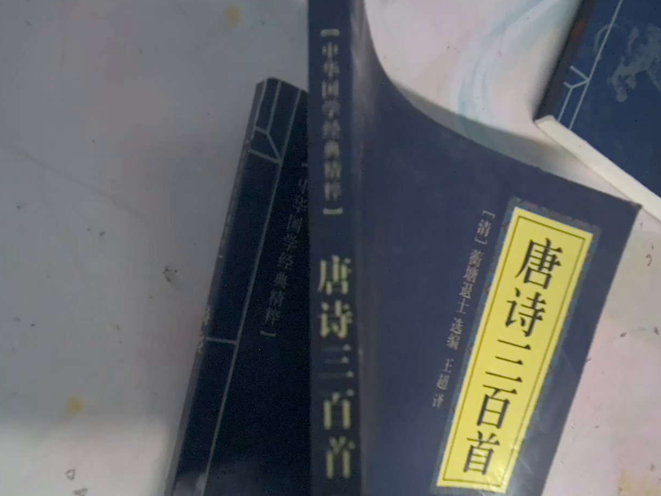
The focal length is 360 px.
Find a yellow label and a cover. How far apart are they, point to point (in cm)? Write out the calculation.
Yellow label: pixel (545, 246), depth ≈ 11.4 cm
Cover: pixel (466, 251), depth ≈ 11.0 cm
Difference across the image ≈ 2.6 cm
Depth difference = 11.4 - 11.0 = 0.4 cm
Total distance = √(difference across the image² + depth difference²) = √(2.6² + 0.4²) = 2.6 cm
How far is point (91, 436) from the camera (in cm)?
11.1
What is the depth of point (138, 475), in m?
0.117
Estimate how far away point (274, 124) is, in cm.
10.1
